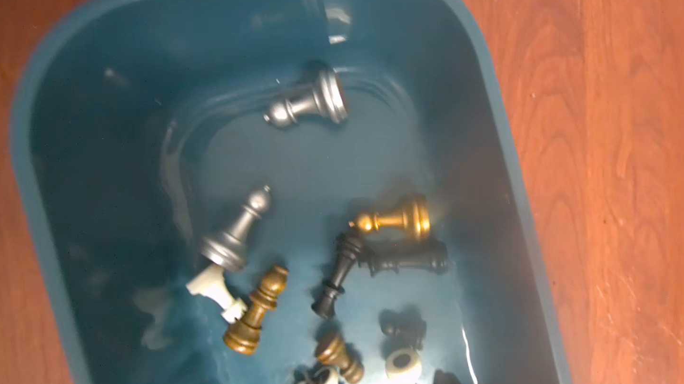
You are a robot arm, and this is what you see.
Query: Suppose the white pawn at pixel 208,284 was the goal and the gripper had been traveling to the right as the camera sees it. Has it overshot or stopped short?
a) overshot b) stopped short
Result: a
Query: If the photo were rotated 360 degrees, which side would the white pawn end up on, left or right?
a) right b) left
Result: b
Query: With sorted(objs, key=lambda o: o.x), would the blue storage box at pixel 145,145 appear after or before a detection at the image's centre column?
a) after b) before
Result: b
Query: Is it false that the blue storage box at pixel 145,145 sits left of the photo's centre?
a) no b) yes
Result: a
